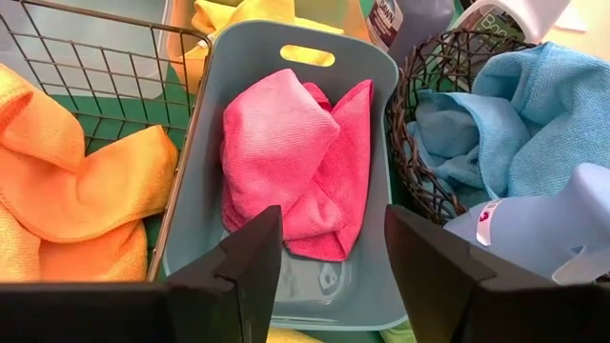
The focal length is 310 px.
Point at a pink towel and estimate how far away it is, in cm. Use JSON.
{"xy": [295, 162], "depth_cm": 27.2}
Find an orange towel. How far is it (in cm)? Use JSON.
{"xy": [77, 199], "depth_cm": 28.2}
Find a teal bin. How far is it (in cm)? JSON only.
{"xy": [335, 295], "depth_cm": 31.5}
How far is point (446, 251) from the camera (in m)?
0.07
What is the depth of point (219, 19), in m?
0.42
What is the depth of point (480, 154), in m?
0.28
